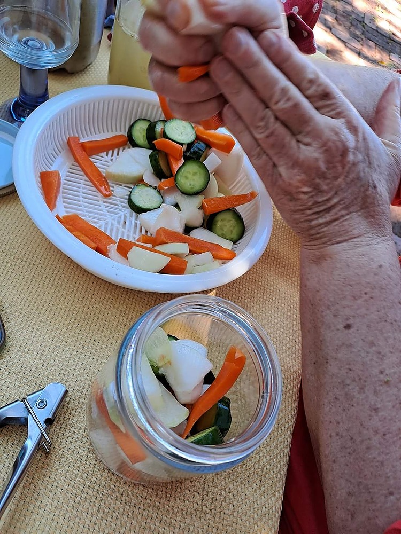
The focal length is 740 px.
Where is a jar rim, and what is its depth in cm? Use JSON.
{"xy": [144, 409], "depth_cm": 43.0}
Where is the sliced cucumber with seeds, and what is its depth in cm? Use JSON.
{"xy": [192, 177], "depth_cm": 66.4}
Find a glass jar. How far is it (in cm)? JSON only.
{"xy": [137, 416], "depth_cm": 43.2}
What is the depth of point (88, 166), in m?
0.658
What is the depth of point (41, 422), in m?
0.477
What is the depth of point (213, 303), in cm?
49.3
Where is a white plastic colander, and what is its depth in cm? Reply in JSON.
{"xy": [115, 209], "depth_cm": 65.4}
